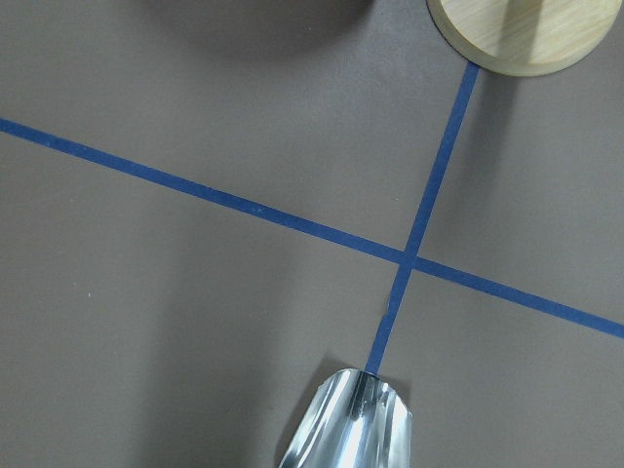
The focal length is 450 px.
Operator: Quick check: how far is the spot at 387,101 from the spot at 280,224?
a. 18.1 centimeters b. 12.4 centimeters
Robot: b. 12.4 centimeters
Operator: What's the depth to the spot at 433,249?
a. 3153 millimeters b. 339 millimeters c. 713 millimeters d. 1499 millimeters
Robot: b. 339 millimeters
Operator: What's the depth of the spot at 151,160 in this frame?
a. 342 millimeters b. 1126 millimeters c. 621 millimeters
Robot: a. 342 millimeters
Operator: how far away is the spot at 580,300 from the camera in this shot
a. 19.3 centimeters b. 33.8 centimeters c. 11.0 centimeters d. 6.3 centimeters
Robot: b. 33.8 centimeters
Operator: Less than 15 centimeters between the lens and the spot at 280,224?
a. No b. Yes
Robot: a. No
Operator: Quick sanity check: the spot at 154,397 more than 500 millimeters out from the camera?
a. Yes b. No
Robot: b. No
